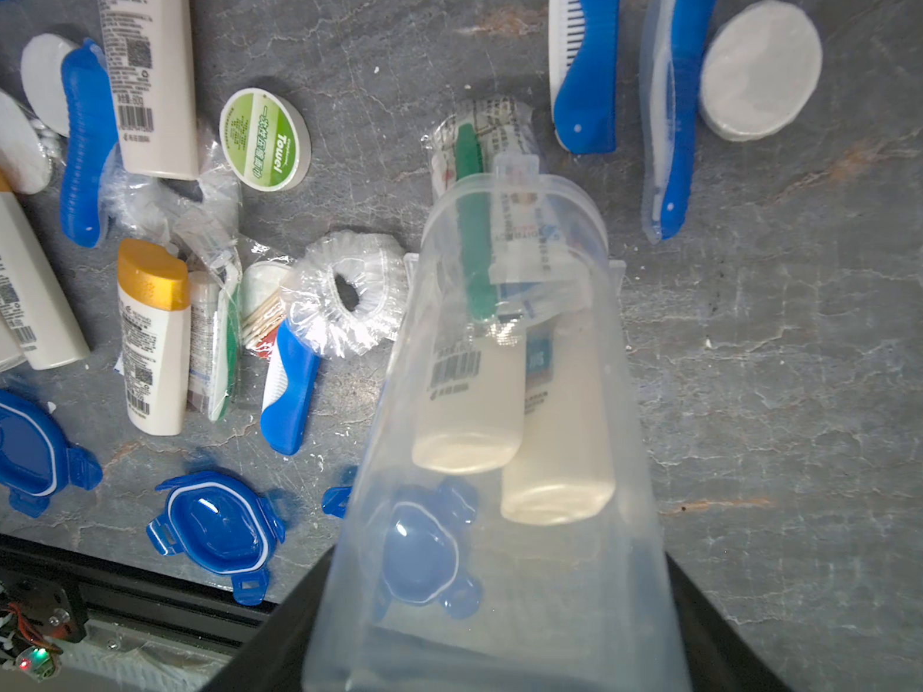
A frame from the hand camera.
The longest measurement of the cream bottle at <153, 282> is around 119 millimeters.
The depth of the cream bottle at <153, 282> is 202 millimeters.
